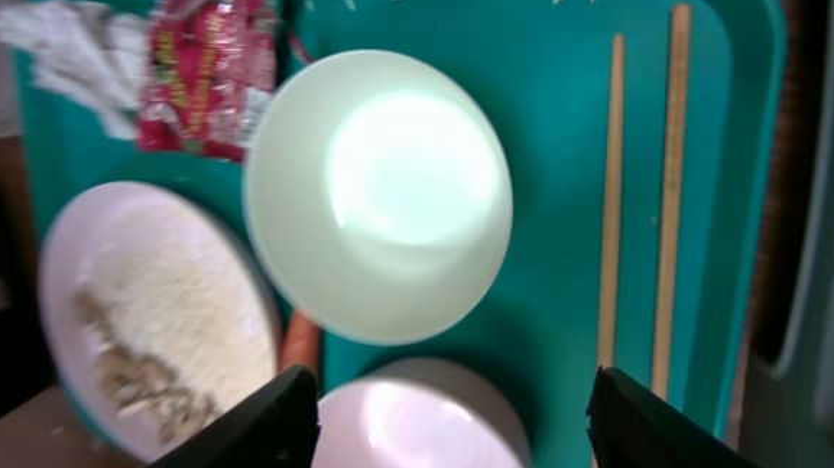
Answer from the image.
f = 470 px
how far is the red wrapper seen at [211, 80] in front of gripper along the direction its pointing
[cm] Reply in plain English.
The along-axis distance from the fingertips to the red wrapper seen at [211, 80] works out to 17.2 cm.
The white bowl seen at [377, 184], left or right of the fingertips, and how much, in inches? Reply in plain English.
I need to move sideways to line up with the white bowl seen at [377, 184], and the move is 1.5 in to the left.
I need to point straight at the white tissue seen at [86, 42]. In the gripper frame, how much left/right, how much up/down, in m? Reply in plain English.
The in-plane displacement from the gripper axis to the white tissue seen at [86, 42] amounts to 0.187 m to the left and 0.056 m up.
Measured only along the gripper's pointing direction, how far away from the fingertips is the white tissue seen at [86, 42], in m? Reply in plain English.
To be level with the white tissue seen at [86, 42], the gripper must still advance 0.178 m.
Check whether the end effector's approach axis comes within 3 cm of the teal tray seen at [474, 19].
no
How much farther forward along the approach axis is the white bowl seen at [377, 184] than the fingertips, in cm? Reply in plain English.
In the pointing direction, the distance still to close between the jaws and the white bowl seen at [377, 184] is 14.5 cm.
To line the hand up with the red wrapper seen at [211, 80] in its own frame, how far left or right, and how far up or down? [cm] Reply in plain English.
Aligning the claw with the red wrapper seen at [211, 80] in the end effector's frame takes 12.4 cm to the left and 3.8 cm up.
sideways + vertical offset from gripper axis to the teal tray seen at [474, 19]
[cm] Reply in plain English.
To line the gripper up with the teal tray seen at [474, 19] in its own frame, it should move 0.9 cm to the right and 6.6 cm up.
